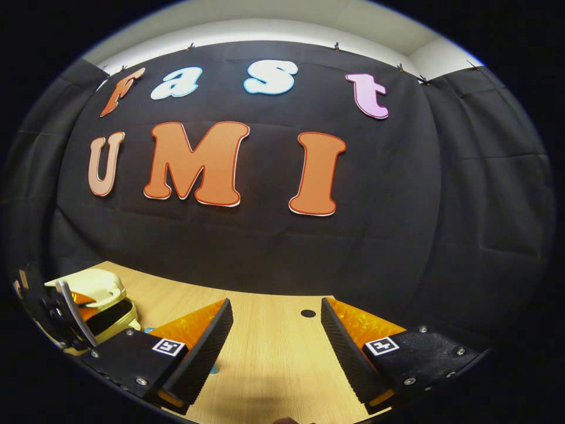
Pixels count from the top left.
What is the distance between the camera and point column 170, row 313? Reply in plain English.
The range from the camera to point column 170, row 313 is 44.5 centimetres.

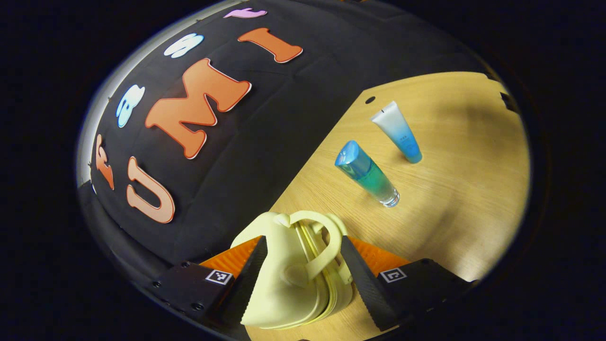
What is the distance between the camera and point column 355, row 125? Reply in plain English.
The range from the camera to point column 355, row 125 is 53.1 centimetres.

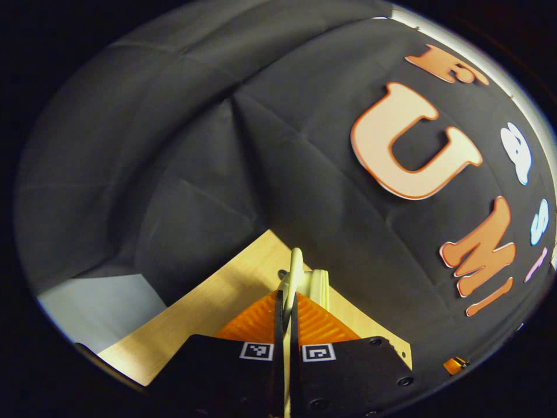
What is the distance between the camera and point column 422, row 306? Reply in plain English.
The range from the camera to point column 422, row 306 is 48.9 centimetres.

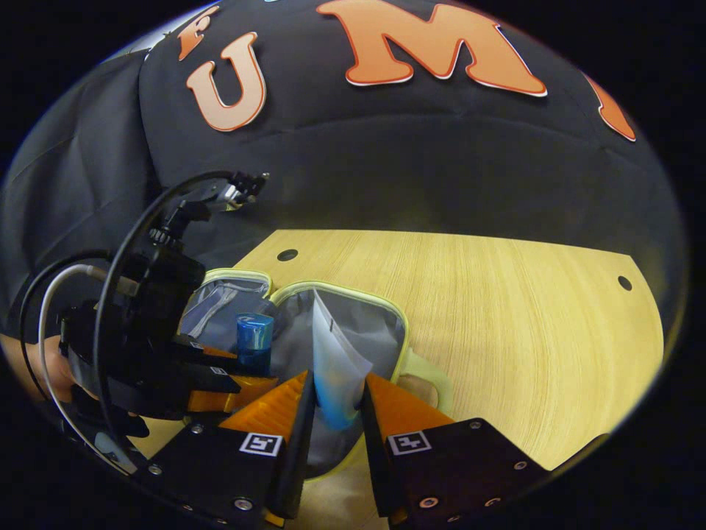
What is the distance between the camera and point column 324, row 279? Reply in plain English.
The range from the camera to point column 324, row 279 is 48.6 centimetres.

